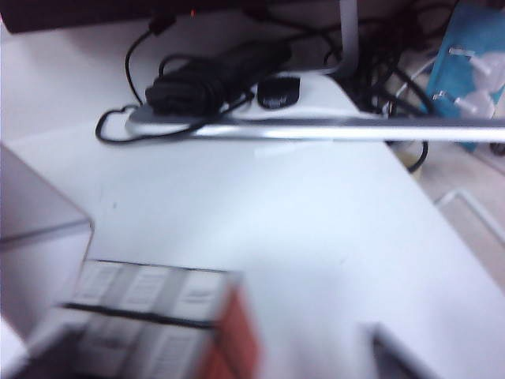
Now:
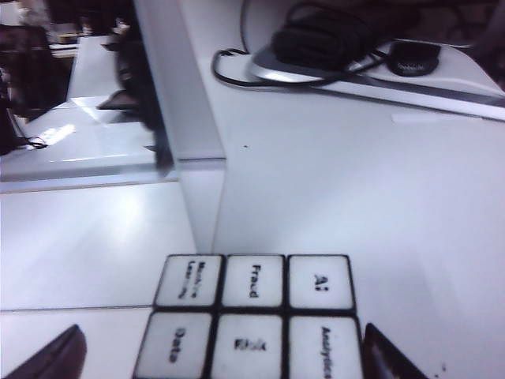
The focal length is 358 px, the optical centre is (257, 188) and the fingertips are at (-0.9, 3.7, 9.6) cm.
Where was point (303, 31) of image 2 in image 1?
[170, 85]
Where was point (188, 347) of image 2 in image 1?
out of view
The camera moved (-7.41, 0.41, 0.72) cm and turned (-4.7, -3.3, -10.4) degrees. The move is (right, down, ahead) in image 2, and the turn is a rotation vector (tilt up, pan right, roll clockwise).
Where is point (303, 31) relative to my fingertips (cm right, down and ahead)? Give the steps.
In image 1: (170, 85)
Lens distortion: small
Without the rotation = (170, 85) rotated by (4.7, 3.3, 10.4) degrees = (212, 41)
Disparity in x = 212 - 303 = -91 px
Pixels from centre = 212 - 257 = -45 px
Depth = (focal length * move right - pixels from centre * move ahead) / disparity = (358 * (-7.41) - (-45) * 0.72) / (-91) = (-2652.78 - (-32.4)) / (-91) = -2620.38 / (-91) = 28.8 cm
Right of the camera = (x - centre x) * depth / focal length = (303 - 257) * 28.8 / 358 = 3.7 cm
Down from the camera = (y - centre y) * depth / focal length = (31 - 188) * 28.8 / 358 = -12.6 cm
From the fingertips = (right, down, depth) - fingertips = (3.7, -12.6, 28.8) - (-0.9, 3.7, 9.6) = (4.6, -16.3, 19.2) cm
If I closed now, would that point be between the fingertips? no
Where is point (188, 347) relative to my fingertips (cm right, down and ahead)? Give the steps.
In image 1: out of view, so can't triangulate
Depth by eye ~ 9.0 cm
Right of the camera = (x - centre x) * depth / focal length = (188 - 257) * 9.0 / 358 = -1.7 cm
Down from the camera = (y - centre y) * depth / focal length = (347 - 188) * 9.0 / 358 = 4.0 cm
From the fingertips = (right, down, depth) - fingertips = (-1.7, 4.0, 9.0) - (-0.9, 3.7, 9.6) = (-0.8, 0.3, -0.6) cm
If I closed now, would that point be between the fingertips? yes
